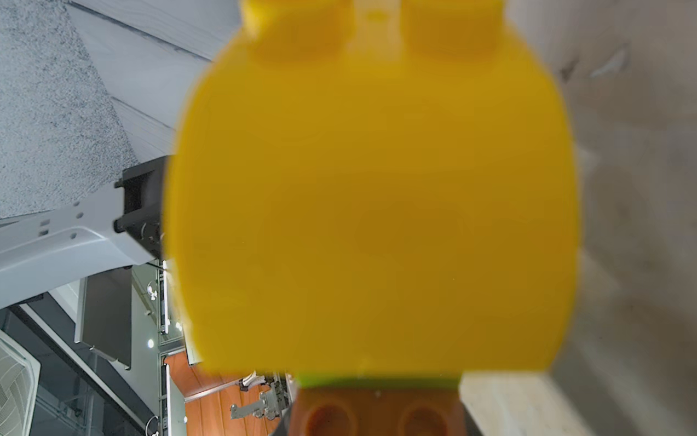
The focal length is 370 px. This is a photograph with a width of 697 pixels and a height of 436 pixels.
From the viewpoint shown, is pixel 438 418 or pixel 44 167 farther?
pixel 44 167

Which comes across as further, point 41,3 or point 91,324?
point 91,324

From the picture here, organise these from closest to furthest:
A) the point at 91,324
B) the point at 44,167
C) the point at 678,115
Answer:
the point at 678,115 < the point at 44,167 < the point at 91,324

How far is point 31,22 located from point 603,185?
0.638 meters

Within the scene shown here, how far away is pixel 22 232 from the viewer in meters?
0.340

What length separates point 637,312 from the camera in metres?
0.067

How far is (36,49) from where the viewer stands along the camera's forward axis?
49.3 centimetres

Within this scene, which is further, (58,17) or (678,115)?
(58,17)

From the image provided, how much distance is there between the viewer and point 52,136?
552mm

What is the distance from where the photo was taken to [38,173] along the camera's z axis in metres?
0.568

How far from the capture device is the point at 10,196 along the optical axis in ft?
1.865

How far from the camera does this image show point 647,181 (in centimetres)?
5.9

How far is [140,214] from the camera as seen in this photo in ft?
1.068

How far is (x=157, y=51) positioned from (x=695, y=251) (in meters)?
0.607

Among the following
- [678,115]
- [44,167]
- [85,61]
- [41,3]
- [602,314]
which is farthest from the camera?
[44,167]

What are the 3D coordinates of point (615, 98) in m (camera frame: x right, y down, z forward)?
(0.049, -0.020, 0.062)

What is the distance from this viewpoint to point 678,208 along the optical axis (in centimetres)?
5.6

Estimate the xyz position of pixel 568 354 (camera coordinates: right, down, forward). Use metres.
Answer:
(0.053, 0.031, 0.086)

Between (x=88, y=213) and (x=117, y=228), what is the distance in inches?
1.43

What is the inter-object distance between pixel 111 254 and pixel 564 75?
1.219 feet

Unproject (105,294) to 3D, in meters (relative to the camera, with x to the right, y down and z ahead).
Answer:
(-0.479, 0.140, 0.790)

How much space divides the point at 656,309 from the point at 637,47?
43 millimetres
